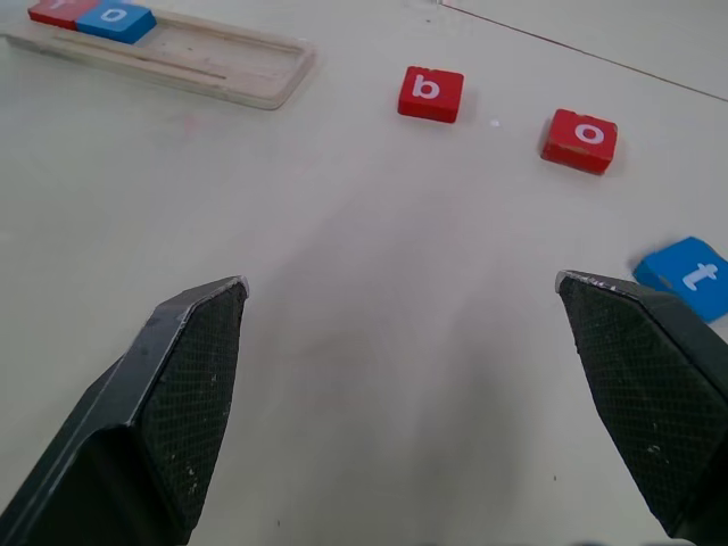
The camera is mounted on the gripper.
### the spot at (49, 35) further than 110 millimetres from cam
Yes

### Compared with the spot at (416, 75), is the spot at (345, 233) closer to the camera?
Yes

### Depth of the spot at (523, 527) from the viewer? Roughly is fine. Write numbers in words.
One hundred sixteen millimetres

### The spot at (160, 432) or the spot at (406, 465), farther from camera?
The spot at (406, 465)

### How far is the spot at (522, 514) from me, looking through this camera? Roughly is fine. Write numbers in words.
One hundred eighteen millimetres

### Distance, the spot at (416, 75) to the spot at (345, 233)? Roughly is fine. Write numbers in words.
One hundred four millimetres

